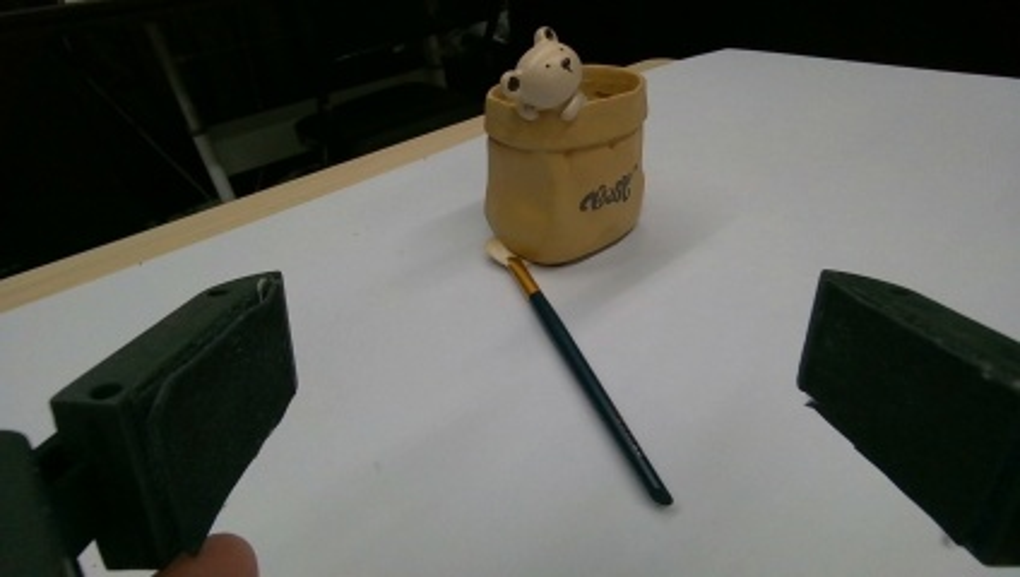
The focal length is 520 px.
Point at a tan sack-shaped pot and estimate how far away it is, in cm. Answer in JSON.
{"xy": [564, 193], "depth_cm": 23.7}
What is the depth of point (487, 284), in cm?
25.6
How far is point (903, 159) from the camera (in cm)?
32.0
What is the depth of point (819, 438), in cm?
16.8
